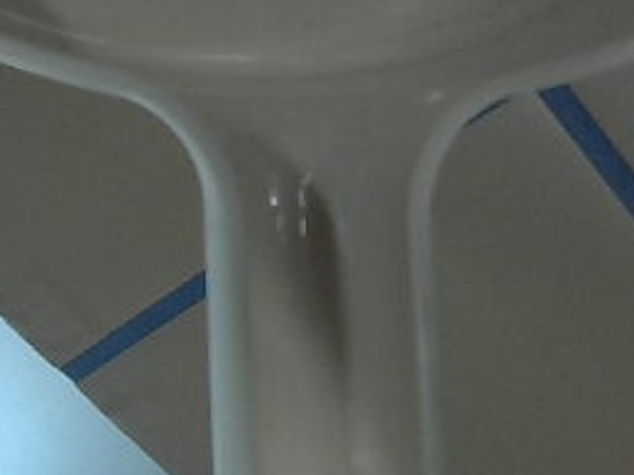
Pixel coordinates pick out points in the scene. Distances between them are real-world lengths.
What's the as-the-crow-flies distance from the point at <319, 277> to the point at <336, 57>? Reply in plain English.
That's roughly 0.077 m.
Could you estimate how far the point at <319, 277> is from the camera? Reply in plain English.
Approximately 0.146 m.
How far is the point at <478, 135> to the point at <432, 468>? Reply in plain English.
They're about 0.248 m apart.
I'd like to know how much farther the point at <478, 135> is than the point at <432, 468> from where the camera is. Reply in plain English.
By about 0.237 m.
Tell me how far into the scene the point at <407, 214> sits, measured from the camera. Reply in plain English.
Close to 0.150 m.
